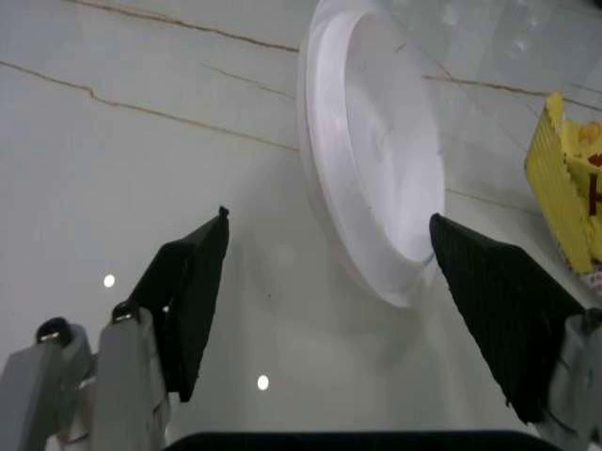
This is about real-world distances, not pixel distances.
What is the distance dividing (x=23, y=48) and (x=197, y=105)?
0.116 metres

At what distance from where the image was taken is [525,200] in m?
0.159

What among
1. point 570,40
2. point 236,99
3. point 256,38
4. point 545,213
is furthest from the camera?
point 570,40

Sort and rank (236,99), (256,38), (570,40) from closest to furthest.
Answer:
1. (236,99)
2. (256,38)
3. (570,40)

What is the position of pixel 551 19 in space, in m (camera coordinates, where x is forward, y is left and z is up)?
(0.321, -0.275, 0.168)

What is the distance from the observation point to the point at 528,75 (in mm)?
243

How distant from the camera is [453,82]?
22.4cm

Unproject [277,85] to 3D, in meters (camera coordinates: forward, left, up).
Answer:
(0.195, 0.011, 0.069)

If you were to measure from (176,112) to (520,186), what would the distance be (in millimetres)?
193

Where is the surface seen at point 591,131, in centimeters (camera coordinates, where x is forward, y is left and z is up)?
(12.8, -12.7, 3.1)

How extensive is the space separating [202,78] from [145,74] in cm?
3.4

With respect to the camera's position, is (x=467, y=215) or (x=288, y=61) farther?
(x=288, y=61)

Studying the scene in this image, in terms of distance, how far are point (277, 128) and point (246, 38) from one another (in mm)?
89

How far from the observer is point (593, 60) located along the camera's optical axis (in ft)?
0.900

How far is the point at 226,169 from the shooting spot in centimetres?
14.9

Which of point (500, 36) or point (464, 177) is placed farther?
point (500, 36)

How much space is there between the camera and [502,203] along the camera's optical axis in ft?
0.512

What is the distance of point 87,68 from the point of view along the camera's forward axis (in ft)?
0.602

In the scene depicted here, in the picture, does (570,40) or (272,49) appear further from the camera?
(570,40)

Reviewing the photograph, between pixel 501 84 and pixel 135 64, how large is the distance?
0.262 meters

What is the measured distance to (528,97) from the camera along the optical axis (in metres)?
0.223

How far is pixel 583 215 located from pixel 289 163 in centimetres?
12.8

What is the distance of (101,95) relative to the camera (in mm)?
170
